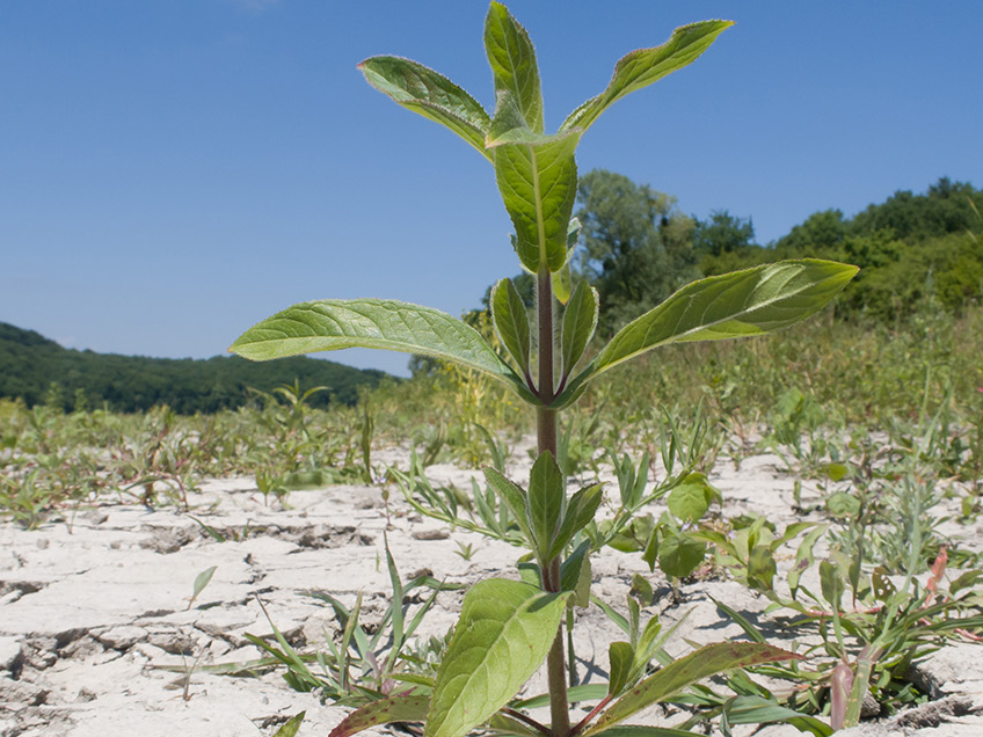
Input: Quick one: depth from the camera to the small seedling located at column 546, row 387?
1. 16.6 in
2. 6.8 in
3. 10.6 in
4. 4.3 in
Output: 3.
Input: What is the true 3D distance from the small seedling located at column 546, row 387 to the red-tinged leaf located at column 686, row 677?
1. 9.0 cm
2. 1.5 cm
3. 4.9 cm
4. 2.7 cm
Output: 1.
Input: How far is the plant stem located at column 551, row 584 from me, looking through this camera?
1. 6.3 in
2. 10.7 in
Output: 2.
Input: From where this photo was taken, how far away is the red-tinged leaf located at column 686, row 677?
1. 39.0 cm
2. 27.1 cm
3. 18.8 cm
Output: 2.
